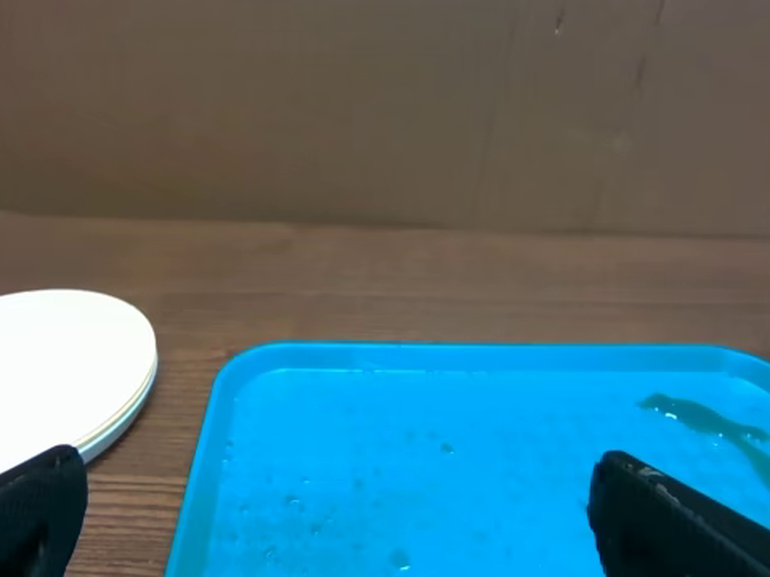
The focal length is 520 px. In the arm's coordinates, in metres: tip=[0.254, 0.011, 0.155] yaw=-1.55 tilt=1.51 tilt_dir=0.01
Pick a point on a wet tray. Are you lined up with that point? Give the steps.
Wet tray: at (395, 457)
Spot straight below the gripper: below the image
Gap right in the image ≈ 0.042 m
Gap up in the image ≈ 0.152 m
Image right, in the arm's axes = (cos(yaw), sin(yaw)) = (cos(-1.55), sin(-1.55)) = (0.021, -1.000)
Image up, in the arm's axes = (-sin(yaw), cos(yaw)) = (1.000, 0.021)
Move = gap right · image right + gap up · image up = 0.042 · (0.021, -1.000) + 0.152 · (1.000, 0.021) = (0.153, -0.039) m
Target = tip + move = (0.254, 0.011) + (0.153, -0.039) = (0.407, -0.028) m
Distance to move = √(0.153² + (-0.039)²) = 0.158 m
Lined up (within 0.02 m)? 0.158 ≥ 0.02, so no
